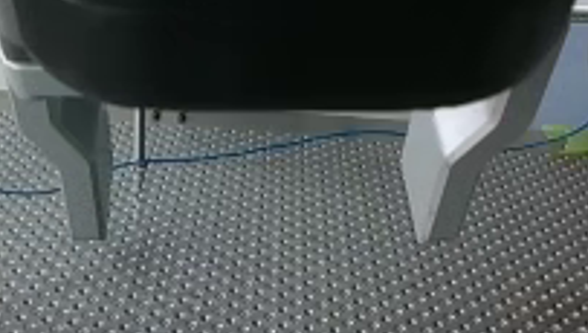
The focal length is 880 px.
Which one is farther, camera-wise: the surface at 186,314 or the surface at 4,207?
The surface at 4,207.
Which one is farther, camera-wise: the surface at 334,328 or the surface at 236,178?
The surface at 236,178.
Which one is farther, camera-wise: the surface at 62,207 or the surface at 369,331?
The surface at 62,207.
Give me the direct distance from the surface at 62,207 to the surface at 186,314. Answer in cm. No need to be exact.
About 19 cm.
